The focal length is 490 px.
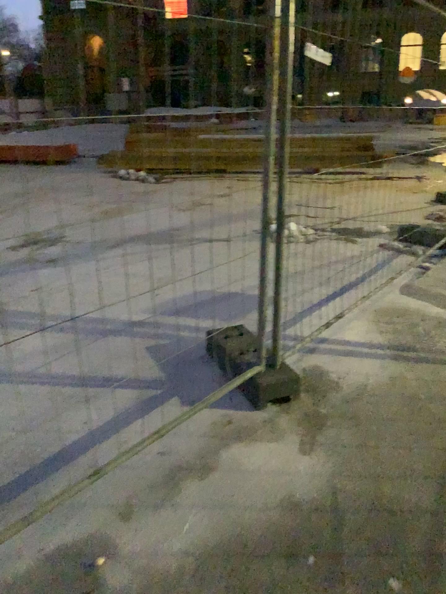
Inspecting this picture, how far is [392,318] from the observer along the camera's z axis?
3410 mm

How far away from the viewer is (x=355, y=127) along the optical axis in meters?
2.74

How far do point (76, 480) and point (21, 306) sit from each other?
1971 mm

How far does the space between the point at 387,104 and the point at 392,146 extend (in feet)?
0.94

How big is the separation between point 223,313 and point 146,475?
5.01ft

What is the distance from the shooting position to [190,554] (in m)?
1.60

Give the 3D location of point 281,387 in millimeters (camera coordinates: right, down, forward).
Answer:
(290, 476, 2422)

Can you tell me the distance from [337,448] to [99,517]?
1.00 m

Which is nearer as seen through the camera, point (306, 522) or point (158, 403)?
point (306, 522)

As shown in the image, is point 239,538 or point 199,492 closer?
point 239,538

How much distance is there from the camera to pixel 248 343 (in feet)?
8.87

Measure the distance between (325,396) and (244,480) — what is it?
733 millimetres

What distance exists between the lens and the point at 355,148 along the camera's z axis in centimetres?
286

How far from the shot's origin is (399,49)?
3115 mm

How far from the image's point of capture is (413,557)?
1597 millimetres

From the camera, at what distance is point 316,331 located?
3.18 m

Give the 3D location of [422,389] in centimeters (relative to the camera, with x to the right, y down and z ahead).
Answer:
(104, 51, 255)

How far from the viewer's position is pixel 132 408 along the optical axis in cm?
233

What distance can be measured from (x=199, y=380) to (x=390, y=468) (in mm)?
1014

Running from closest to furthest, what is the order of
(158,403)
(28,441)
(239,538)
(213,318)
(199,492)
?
(239,538) < (199,492) < (28,441) < (158,403) < (213,318)

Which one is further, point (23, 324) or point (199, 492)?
point (23, 324)

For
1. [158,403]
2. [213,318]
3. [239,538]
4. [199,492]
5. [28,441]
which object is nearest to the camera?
[239,538]

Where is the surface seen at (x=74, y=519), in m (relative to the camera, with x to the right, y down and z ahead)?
(-0.52, 0.80, 1.72)
